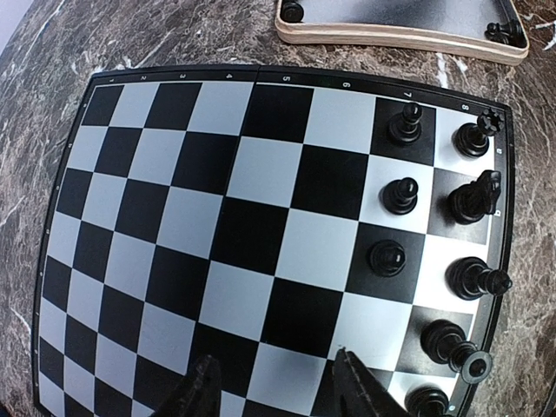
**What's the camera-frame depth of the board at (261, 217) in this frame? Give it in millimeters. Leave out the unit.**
137

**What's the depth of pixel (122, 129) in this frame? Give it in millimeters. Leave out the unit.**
167

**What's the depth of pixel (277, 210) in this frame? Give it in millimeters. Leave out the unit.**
136

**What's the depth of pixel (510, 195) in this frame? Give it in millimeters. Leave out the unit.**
112

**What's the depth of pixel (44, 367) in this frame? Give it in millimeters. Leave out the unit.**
156

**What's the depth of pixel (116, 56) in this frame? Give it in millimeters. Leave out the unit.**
207

